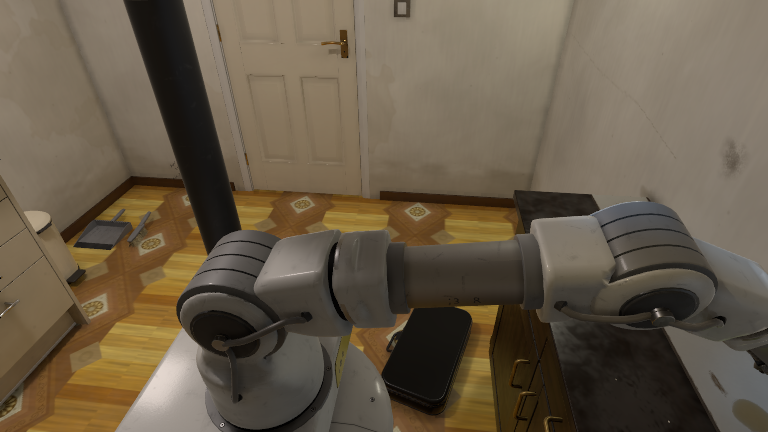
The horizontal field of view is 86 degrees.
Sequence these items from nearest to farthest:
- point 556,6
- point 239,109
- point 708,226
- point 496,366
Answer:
point 708,226 < point 496,366 < point 556,6 < point 239,109

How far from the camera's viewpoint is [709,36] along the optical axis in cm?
100.6

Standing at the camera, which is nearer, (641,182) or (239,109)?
(641,182)

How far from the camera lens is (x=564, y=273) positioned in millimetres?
317

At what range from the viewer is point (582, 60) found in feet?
6.132

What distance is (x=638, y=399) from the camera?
2.332 feet

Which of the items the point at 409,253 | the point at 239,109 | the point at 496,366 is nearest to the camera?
the point at 409,253

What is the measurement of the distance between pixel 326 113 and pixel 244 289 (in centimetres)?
232.3

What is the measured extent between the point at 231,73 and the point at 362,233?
8.023 ft

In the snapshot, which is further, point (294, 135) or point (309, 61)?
point (294, 135)

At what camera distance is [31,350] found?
175.6 centimetres

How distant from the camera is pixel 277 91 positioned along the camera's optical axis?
99.12 inches

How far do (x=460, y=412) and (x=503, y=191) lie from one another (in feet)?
4.969

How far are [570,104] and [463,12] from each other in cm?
72.1

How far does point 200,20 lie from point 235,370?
2454 mm

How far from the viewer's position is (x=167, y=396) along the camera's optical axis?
1.588ft

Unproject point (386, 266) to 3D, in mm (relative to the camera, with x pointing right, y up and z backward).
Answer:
(2, -43, -354)

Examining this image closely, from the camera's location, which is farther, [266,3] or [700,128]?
[266,3]

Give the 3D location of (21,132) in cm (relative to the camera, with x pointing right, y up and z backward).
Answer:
(-190.9, 44.0, -217.7)

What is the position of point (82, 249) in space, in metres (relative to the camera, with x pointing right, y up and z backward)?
(-1.771, -0.197, -2.428)

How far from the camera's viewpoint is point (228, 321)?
35.9 cm

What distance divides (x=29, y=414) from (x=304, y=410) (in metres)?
1.807

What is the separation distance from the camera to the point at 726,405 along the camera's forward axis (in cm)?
69.3
